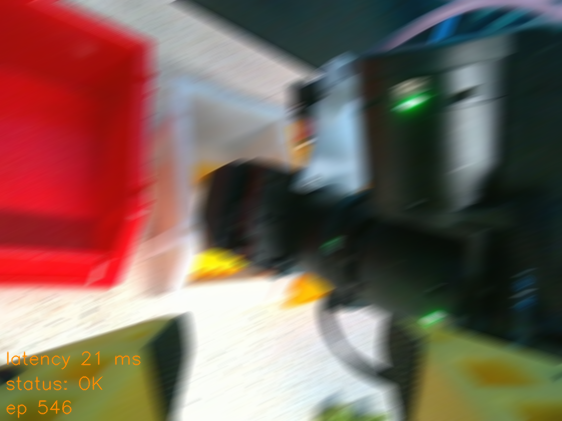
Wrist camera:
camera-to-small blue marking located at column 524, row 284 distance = 10.7cm
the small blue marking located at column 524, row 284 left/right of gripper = right
